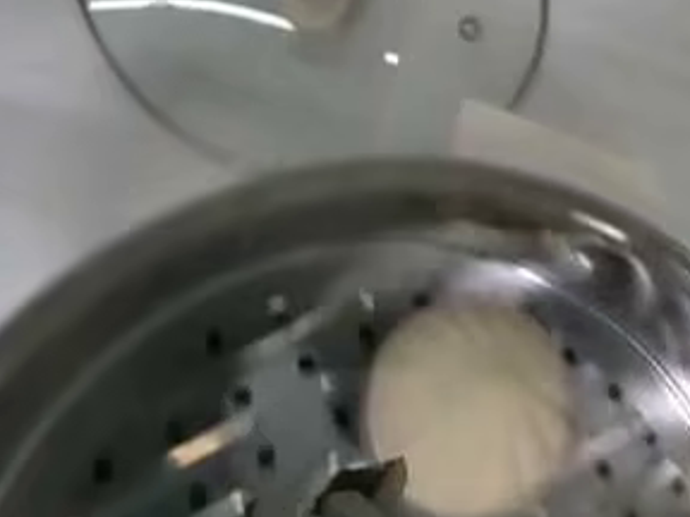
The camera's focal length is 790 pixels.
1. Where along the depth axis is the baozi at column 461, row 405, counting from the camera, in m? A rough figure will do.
0.25 m
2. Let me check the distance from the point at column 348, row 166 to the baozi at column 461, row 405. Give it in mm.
82 mm
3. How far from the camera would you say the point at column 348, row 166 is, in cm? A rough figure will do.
24 cm
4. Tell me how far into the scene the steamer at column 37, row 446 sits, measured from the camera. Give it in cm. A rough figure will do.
26 cm
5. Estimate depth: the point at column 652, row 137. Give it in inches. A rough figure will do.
19 in
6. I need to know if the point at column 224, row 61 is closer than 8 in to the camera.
No
